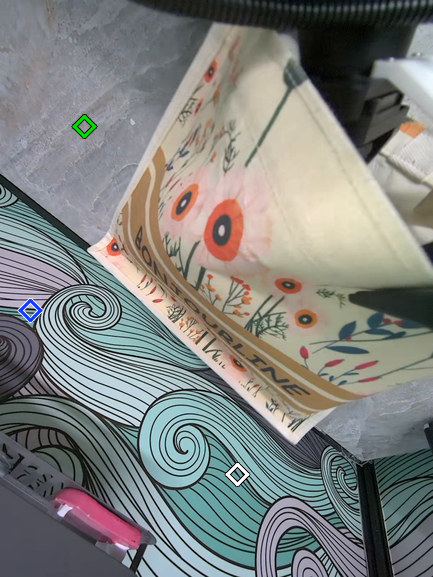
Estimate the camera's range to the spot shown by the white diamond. 17.3 in
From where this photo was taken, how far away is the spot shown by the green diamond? 15.5 in
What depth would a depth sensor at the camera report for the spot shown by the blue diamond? 16.3 in
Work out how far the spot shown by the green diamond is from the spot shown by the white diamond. 25.4 in
